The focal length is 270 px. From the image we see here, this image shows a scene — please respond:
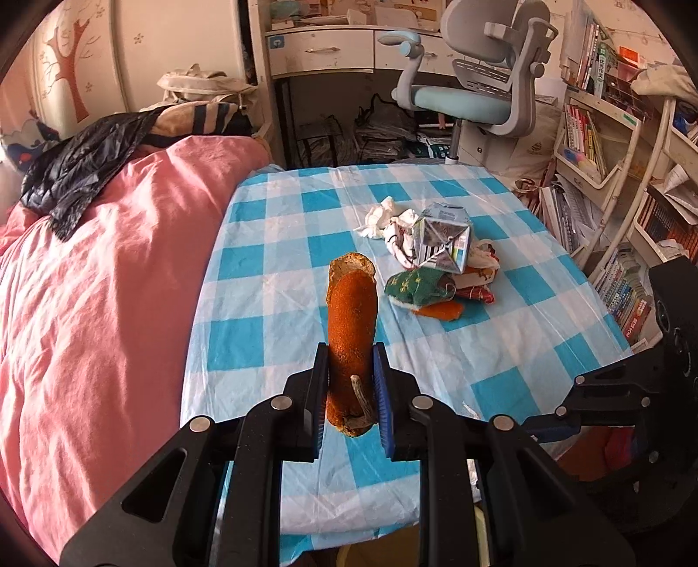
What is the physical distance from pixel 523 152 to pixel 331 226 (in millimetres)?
856

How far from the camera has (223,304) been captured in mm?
261

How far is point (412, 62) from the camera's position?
1.714 ft

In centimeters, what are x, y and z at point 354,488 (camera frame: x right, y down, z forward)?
(0.5, 14.1, 14.6)

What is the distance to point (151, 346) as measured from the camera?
209 millimetres

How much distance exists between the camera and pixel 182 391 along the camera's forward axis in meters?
0.204

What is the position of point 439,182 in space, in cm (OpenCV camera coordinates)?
(16.0, -17.6, 42.7)

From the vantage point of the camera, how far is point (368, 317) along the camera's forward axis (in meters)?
0.121

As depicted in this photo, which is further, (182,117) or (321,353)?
(182,117)

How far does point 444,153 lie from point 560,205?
28.97 inches

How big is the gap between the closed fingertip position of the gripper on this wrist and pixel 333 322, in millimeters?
21

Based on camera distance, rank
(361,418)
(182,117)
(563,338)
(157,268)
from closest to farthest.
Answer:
(361,418) → (563,338) → (157,268) → (182,117)

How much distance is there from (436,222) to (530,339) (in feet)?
0.503

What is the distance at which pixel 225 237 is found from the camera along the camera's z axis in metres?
0.335

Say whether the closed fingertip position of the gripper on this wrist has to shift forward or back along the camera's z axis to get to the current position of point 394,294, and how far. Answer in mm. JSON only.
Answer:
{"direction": "forward", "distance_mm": 107}

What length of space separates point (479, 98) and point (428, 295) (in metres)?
0.664

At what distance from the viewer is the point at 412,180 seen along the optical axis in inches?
16.92

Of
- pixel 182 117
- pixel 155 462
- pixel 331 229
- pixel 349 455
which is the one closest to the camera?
pixel 155 462

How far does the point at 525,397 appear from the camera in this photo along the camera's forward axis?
182mm

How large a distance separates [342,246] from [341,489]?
0.255m

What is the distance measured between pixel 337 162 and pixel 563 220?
3.640 feet

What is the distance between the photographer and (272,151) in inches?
39.73

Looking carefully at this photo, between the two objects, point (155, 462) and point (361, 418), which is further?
point (361, 418)

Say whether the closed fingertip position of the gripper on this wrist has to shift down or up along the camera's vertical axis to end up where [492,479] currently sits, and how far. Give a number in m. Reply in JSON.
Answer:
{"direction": "down", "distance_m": 0.018}

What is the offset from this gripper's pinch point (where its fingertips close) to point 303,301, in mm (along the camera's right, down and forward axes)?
(-43, -17, 134)

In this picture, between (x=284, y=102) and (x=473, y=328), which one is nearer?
(x=473, y=328)

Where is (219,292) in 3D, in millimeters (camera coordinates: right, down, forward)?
(-140, 9, 272)
